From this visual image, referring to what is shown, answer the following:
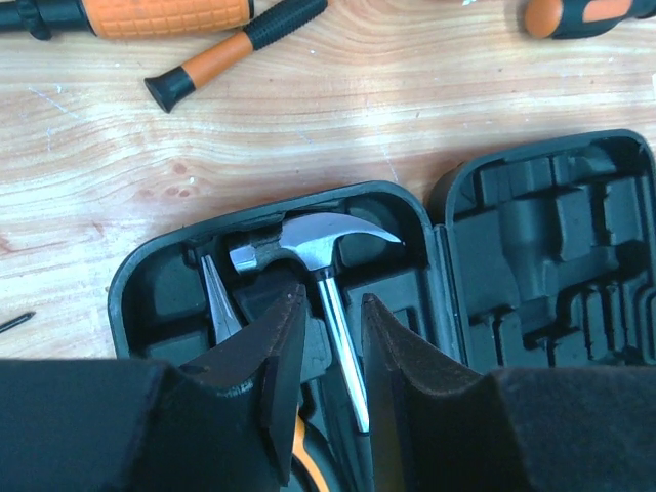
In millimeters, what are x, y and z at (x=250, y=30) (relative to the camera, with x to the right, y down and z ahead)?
(-37, -97, 175)

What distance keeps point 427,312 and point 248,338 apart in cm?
12.2

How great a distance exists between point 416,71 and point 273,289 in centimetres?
13.8

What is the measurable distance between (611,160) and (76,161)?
0.946 feet

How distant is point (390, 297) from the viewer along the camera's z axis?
19.3 cm

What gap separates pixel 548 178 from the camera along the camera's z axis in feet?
0.78

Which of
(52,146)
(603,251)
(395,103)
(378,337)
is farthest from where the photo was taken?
(603,251)

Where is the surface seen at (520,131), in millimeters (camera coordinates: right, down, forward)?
(111, -70, 237)

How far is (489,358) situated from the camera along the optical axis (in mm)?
219

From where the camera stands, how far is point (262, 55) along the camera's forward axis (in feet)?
0.62

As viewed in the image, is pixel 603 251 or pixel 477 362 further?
pixel 603 251

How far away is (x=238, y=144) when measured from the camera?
18.9 cm

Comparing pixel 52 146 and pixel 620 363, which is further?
pixel 620 363

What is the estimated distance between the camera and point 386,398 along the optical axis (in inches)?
2.80

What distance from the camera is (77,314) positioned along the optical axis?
0.579ft

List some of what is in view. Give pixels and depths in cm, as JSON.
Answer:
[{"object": "hammer", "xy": [306, 239], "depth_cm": 17.3}, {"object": "orange screwdriver", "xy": [165, 16], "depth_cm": 15.6}]

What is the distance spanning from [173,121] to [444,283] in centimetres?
14.8

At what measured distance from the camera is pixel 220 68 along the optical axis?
17.5 centimetres
